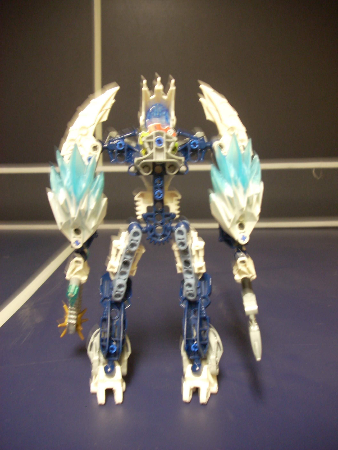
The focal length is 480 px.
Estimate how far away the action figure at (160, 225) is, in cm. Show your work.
Edges: (111, 83), (119, 403)
Real size ≈ 20.2 cm
Apparent size = √((119 - 111)² + (403 - 83)²) = 320 px
Distance from the camera = focal length · real size / apparent size = 480 · 20.2 / 320 = 30.3 cm
